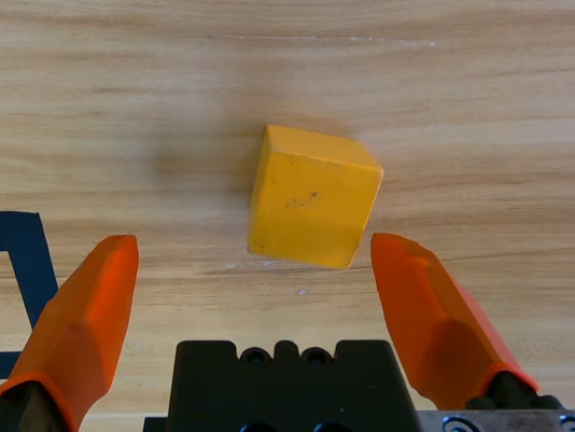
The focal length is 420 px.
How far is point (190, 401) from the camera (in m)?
0.071
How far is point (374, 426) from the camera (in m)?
0.066
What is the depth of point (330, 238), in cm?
15.2
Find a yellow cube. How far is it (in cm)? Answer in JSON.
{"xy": [313, 196], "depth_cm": 14.5}
